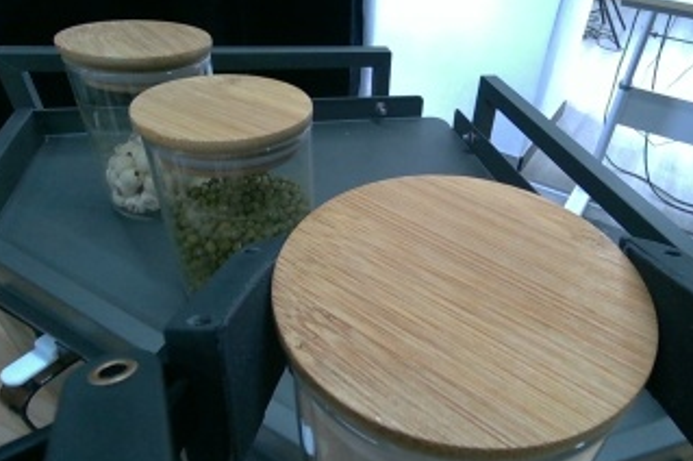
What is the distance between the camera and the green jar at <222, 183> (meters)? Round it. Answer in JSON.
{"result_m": 0.17}
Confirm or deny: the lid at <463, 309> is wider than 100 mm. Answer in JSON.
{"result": false}
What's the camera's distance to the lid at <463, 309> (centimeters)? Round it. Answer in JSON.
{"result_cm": 8}
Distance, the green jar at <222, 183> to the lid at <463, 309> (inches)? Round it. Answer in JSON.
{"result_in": 5}
